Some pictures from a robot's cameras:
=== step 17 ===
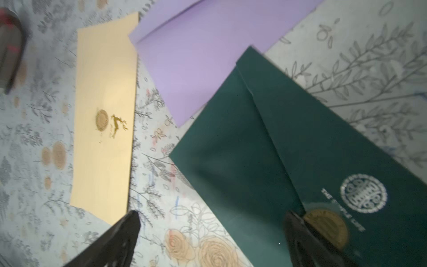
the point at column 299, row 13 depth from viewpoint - 99 mm
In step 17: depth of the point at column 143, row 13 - 153 mm
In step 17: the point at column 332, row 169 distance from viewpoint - 92 mm
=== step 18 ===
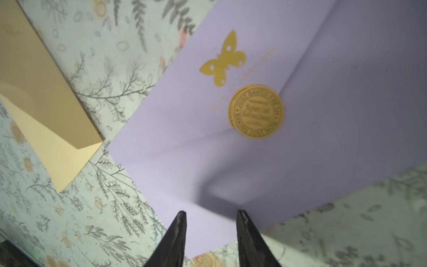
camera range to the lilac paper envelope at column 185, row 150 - 101 mm
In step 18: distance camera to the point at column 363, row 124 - 66 mm
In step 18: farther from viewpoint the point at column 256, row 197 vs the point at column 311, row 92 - The point at column 256, row 197
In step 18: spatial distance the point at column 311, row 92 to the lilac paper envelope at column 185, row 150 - 77 mm
